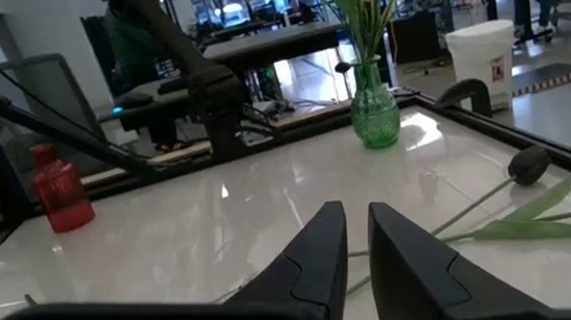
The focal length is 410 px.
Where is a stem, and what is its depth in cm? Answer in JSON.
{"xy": [508, 181], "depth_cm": 45.8}
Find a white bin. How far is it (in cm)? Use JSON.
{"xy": [479, 44], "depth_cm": 293.6}
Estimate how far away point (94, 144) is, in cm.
68.9
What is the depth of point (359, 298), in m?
0.34
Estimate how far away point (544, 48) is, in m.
4.49
